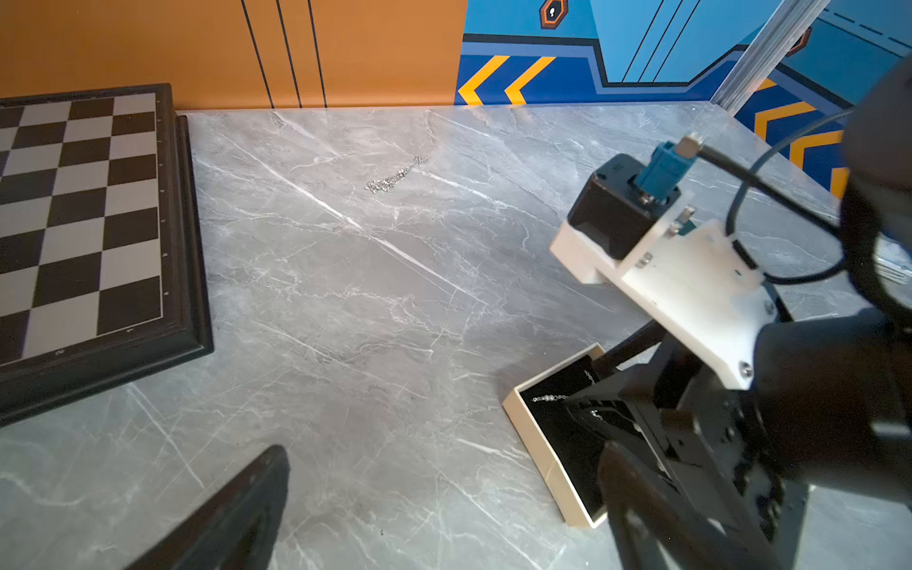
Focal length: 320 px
<question>Camera frame question: should the TCP go up or down to point at the box at pixel (543,469)?</question>
<answer>down</answer>
<question>Still short of the box at pixel (543,469) after the jaws advance 20 centimetres straight ahead? Answer yes or no.</question>
<answer>No.</answer>
<question>What lateral offset separates the box at pixel (543,469) from the gripper's fingertips? Report lengths in cm. Leave out the unit. Positive means right.</question>
<answer>6.7</answer>
